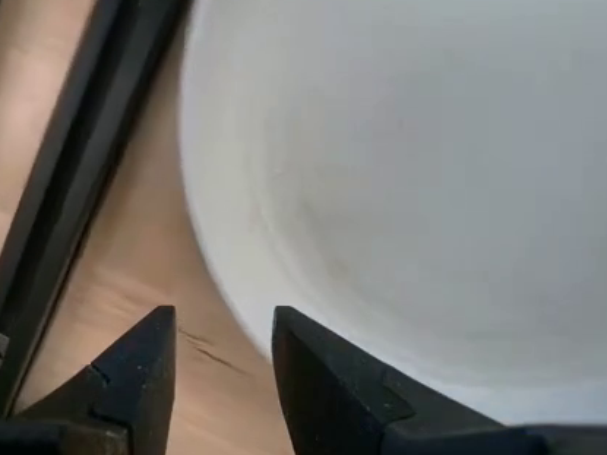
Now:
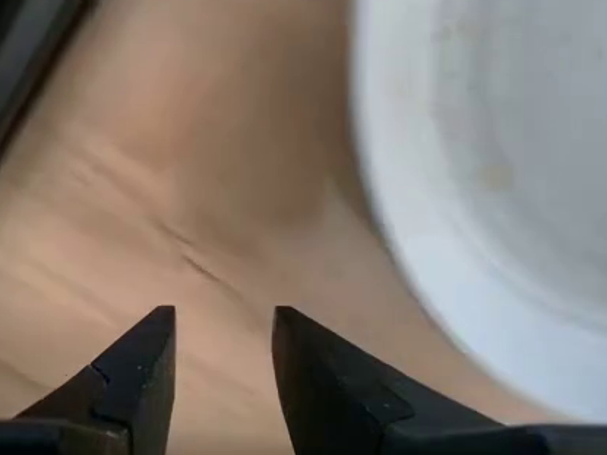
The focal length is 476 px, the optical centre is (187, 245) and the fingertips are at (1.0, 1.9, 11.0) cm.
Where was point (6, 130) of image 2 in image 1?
[62, 280]
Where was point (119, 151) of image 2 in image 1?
[140, 283]
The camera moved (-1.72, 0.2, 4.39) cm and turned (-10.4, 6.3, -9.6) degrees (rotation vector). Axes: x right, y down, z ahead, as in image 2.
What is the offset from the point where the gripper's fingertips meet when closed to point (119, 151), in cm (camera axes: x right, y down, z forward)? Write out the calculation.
In image 1: (140, 283)
Lens distortion: small
Corrected for the turn = (140, 283) rotated by (10.4, -6.3, 9.6) degrees = (88, 184)
Disparity in y = 184 - 151 = 33 px
Pixels from centre = 184 - 245 = -61 px
Depth = (focal length · move down - pixels from centre · move ahead) / disparity = (476 · 0.2 - (-61) · 4.39) / 33 = (95.2 - (-267.79)) / 33 = 362.99 / 33 = 11.0 cm
Right of the camera = (x - centre x) · depth / focal length = (119 - 187) · 11.0 / 476 = -1.6 cm
Down from the camera = (y - centre y) · depth / focal length = (151 - 245) · 11.0 / 476 = -2.2 cm
From the fingertips = (right, down, depth) - fingertips = (-1.6, -2.2, 11.0) - (1.0, 1.9, 11.0) = (-2.6, -4.1, 0.0) cm
Between the fingers? no
